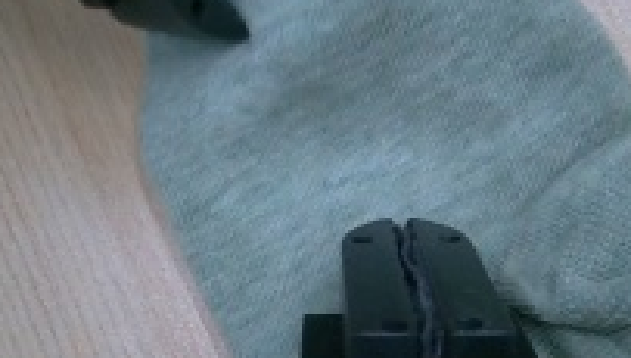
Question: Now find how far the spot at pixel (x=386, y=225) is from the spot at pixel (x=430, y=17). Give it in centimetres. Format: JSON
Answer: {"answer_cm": 3.2}

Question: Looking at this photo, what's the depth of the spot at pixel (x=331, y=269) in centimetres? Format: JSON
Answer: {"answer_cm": 10.2}

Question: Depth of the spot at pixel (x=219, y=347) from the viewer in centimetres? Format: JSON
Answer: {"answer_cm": 11.6}

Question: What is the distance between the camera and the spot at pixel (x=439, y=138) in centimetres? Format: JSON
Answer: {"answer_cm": 10.1}

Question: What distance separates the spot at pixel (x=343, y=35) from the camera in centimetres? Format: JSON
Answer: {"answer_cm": 10.4}

